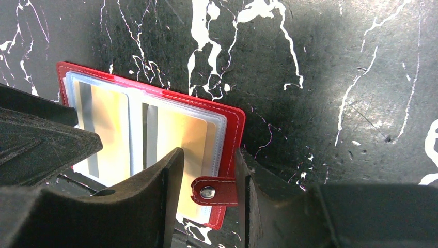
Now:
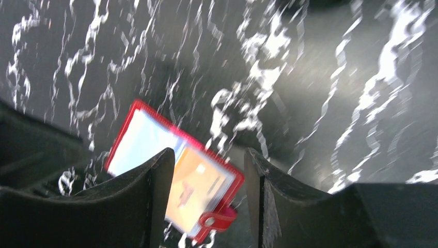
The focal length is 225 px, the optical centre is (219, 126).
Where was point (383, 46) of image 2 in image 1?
out of view
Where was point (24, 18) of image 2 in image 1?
out of view
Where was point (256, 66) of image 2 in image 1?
out of view
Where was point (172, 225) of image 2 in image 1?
hidden
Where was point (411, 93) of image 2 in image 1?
out of view
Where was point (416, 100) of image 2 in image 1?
out of view
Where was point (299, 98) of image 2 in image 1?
out of view
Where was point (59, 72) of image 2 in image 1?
out of view
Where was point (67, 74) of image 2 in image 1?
out of view
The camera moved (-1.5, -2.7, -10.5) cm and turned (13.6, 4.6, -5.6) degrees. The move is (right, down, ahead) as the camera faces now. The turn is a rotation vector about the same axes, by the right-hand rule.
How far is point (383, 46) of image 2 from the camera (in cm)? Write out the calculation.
Match in image 1: out of view, so can't triangulate
Depth by eye ≈ 18.8 cm
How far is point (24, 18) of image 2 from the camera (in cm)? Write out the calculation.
Match in image 1: out of view, so can't triangulate
Depth by eye ≈ 30.9 cm
